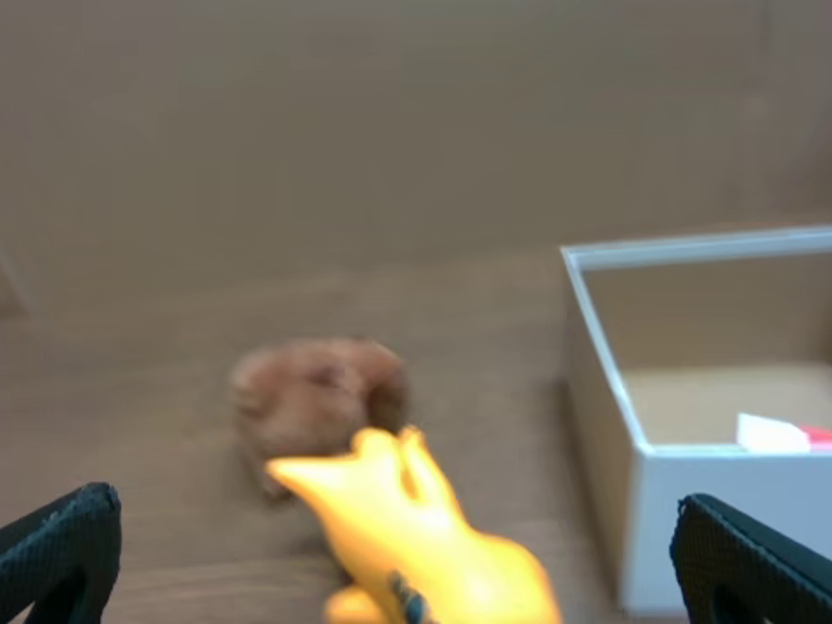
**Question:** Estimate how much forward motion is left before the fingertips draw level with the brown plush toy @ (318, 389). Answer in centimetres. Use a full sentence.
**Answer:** Along the tool axis, the brown plush toy @ (318, 389) sits beyond the tool tip by 21.3 centimetres.

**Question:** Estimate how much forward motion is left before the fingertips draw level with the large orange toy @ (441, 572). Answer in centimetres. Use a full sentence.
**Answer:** Along the tool axis, the large orange toy @ (441, 572) sits beyond the tool tip by 8.2 centimetres.

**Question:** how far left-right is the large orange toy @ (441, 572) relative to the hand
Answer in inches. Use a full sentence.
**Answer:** The TCP must translate sideways to align with the large orange toy @ (441, 572), by 0.6 inches right.

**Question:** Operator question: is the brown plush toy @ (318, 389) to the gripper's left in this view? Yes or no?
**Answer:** Yes.

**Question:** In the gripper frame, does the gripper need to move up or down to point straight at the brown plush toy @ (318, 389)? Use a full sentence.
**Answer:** In the gripper's own frame, the vertical direction toward the brown plush toy @ (318, 389) is down.

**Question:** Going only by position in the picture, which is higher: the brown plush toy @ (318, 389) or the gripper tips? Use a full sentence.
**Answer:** The brown plush toy @ (318, 389) is higher in the picture.

